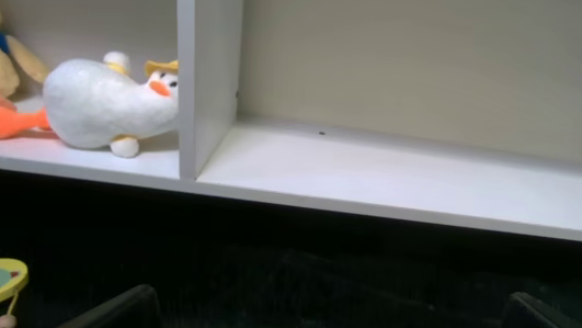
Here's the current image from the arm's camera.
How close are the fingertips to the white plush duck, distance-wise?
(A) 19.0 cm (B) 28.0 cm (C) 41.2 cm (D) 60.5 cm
B
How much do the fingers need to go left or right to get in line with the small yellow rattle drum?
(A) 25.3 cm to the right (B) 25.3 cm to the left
B
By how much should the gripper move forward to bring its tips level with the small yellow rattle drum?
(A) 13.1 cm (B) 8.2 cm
A
